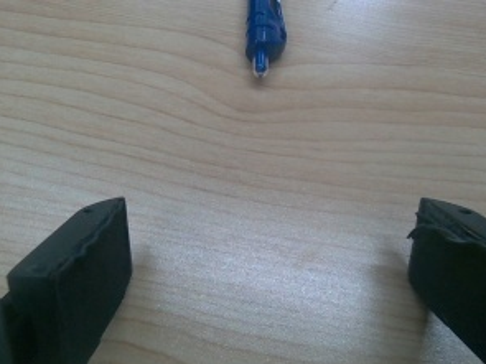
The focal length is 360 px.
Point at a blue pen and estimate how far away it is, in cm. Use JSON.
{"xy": [266, 35], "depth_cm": 13.9}
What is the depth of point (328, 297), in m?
0.10
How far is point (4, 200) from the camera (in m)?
0.11
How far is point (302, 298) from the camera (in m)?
0.10
